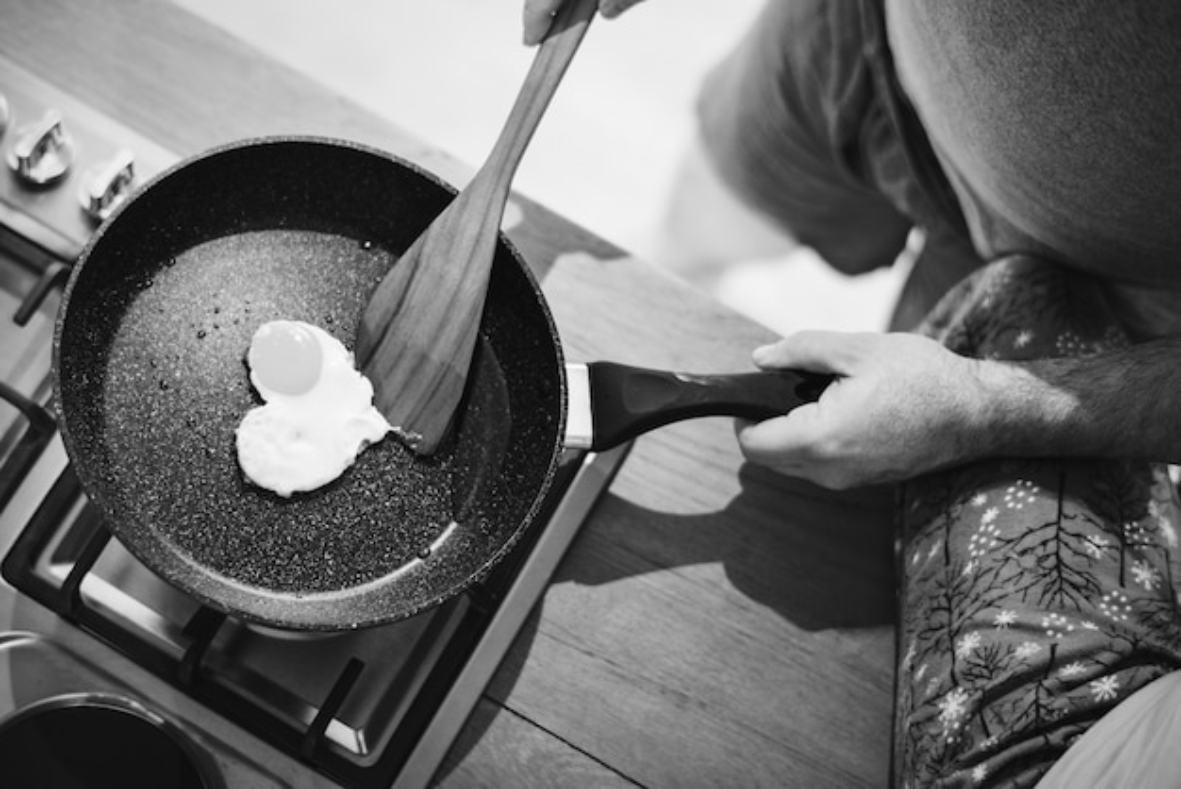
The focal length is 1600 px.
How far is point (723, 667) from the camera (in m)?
0.93
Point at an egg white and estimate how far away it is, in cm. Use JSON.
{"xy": [310, 425], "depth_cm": 89.1}
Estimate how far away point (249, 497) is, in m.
0.89
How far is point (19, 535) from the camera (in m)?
0.88
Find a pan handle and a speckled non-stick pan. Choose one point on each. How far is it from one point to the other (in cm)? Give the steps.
Pan handle: pixel (674, 399), depth: about 87.6 cm
Speckled non-stick pan: pixel (200, 387), depth: about 89.8 cm
Difference across the image: about 26.5 cm
Depth difference = 89.8 - 87.6 = 2.2 cm
Straight-line distance = sqrt(difference across the image^2 + depth difference^2) = sqrt(26.5^2 + 2.2^2) = 26.6 cm
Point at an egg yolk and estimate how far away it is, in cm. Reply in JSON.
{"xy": [285, 357], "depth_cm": 89.3}
